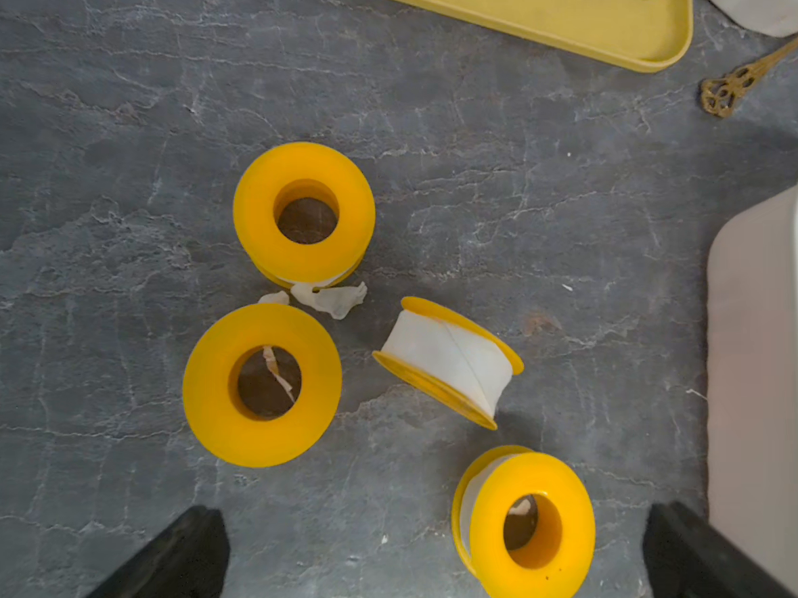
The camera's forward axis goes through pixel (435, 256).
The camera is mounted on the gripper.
camera frame (x right, y down, z forward): where is the yellow-flanged spool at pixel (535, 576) relative to the fingertip point, in cm?
4.2, 6.9, 9.2

